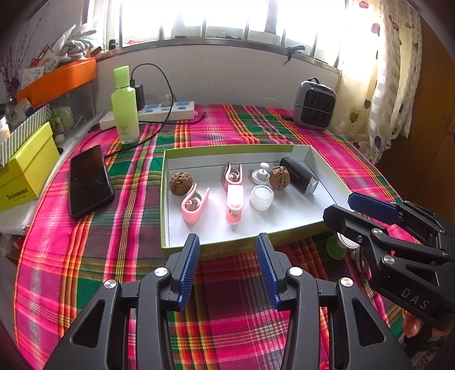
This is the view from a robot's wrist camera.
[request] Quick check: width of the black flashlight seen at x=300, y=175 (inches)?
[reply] 1.2 inches.
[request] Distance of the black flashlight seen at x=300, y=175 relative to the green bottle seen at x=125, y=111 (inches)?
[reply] 12.4 inches.
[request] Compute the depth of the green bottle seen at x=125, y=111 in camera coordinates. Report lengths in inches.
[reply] 10.0 inches.
